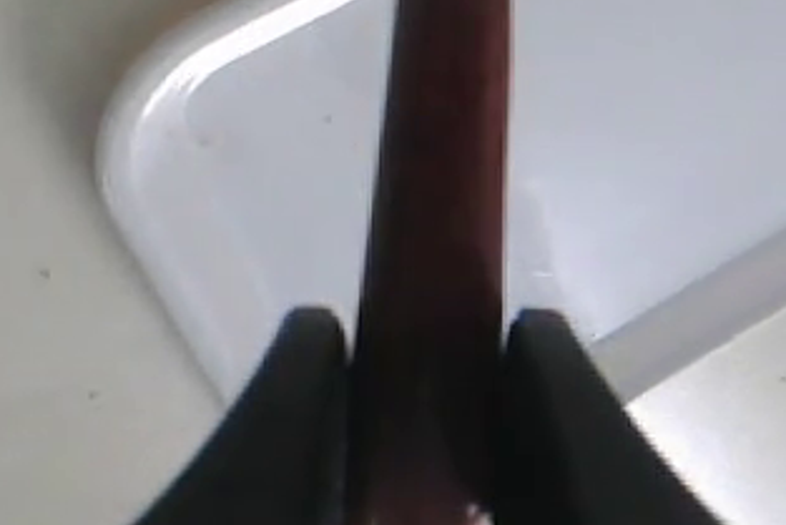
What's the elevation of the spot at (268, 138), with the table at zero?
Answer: About 0.0 centimeters
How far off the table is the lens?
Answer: About 18.2 centimeters
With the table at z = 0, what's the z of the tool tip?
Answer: About 11.6 centimeters
